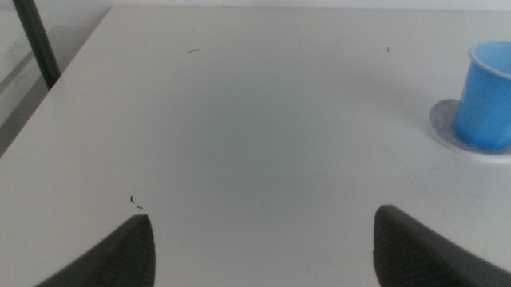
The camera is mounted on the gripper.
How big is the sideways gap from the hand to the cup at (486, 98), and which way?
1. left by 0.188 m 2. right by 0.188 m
2
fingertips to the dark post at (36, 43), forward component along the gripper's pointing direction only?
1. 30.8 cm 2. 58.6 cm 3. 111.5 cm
1
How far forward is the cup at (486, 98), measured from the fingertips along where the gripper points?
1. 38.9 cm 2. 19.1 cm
2
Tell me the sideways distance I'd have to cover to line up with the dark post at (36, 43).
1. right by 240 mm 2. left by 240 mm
2
